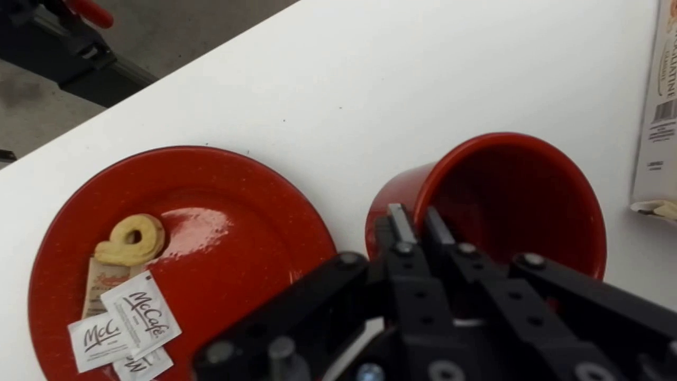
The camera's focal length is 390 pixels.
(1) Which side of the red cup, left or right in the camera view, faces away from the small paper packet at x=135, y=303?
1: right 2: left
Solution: 1
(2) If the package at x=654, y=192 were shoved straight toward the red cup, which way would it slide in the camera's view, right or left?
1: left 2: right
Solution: 1
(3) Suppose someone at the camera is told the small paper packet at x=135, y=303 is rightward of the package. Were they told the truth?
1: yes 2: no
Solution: 2
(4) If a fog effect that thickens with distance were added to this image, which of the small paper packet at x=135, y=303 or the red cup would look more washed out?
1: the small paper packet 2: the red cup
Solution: 1
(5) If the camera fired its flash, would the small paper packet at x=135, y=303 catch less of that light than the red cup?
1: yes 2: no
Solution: 1
